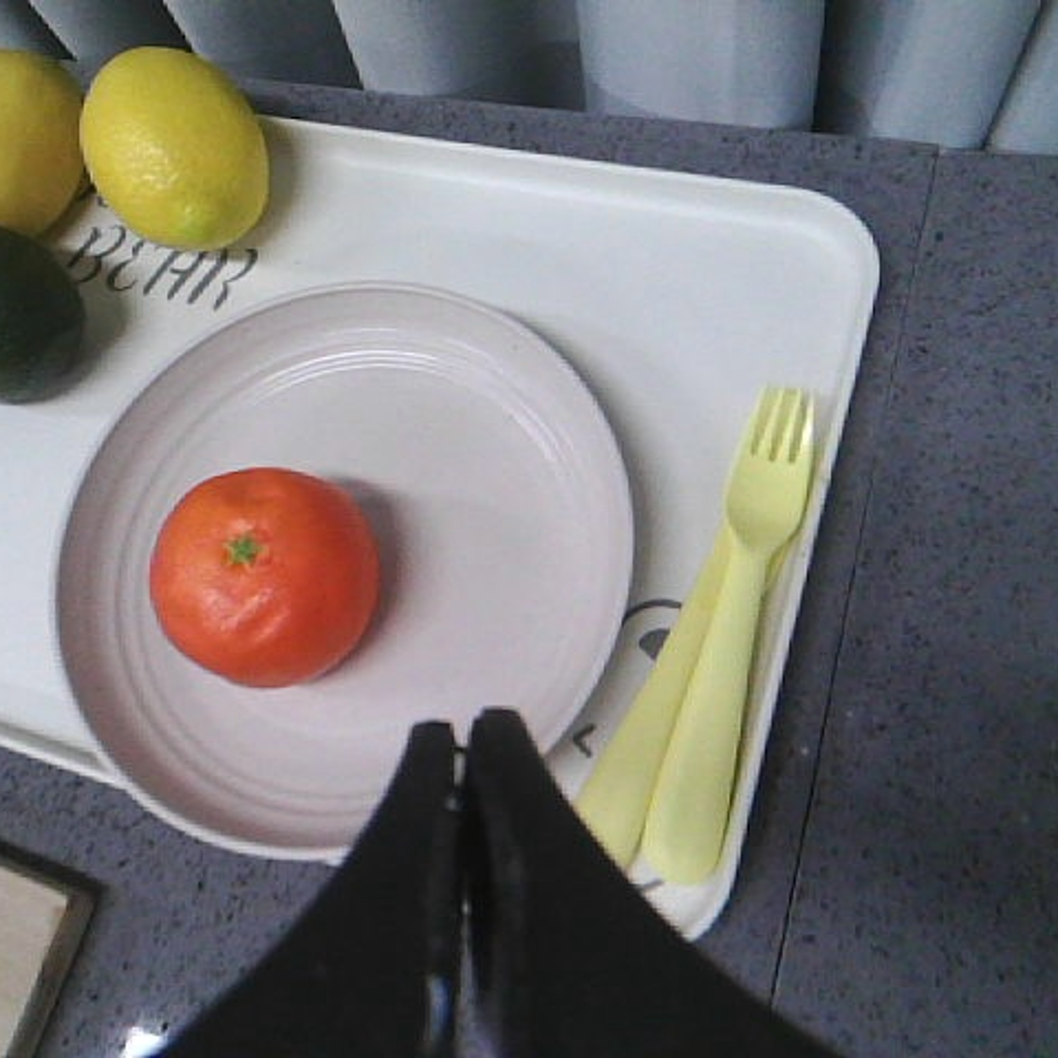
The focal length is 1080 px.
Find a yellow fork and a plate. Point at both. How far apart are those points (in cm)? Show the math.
Yellow fork: pixel (768, 486), depth ≈ 34.8 cm
Plate: pixel (411, 395), depth ≈ 40.1 cm
Difference across the image ≈ 12.2 cm
Depth difference = 40.1 - 34.8 = 5.3 cm
Straight-line distance = sqrt(difference across the image^2 + depth difference^2) = sqrt(12.2^2 + 5.3^2) = 13.3 cm
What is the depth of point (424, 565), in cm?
37.6
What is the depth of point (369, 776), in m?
0.35
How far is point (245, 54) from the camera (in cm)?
46.4
